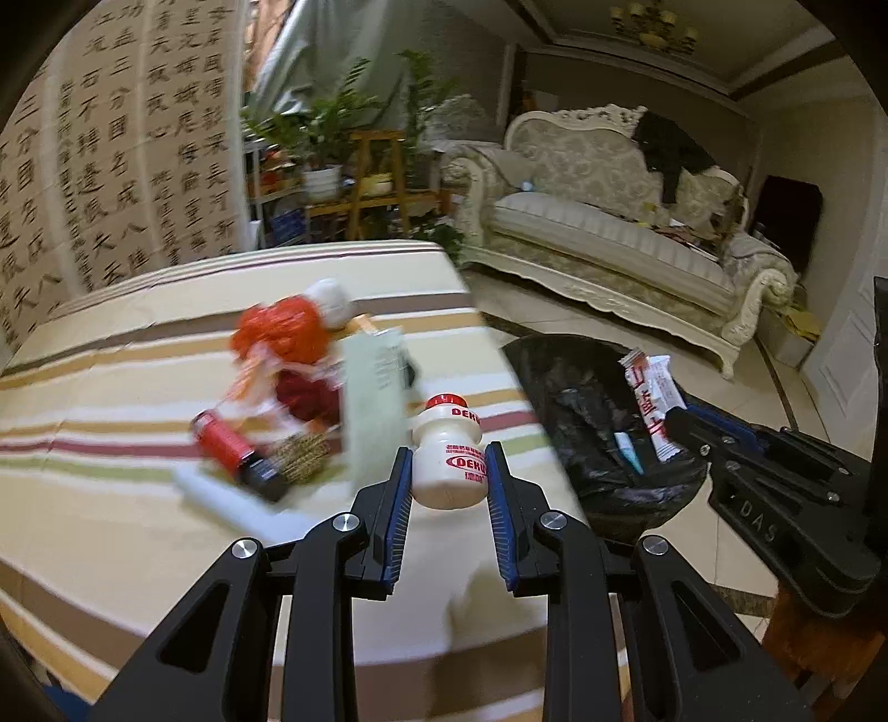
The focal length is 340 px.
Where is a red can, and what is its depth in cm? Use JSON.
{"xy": [222, 442], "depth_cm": 15.2}
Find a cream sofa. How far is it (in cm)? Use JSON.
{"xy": [622, 234], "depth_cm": 128.8}
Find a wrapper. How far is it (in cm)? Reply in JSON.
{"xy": [652, 400], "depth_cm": 17.1}
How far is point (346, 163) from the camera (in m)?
1.121
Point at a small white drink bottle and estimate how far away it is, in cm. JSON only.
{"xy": [448, 461], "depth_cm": 10.8}
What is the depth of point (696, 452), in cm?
12.6
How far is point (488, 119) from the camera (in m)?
3.223
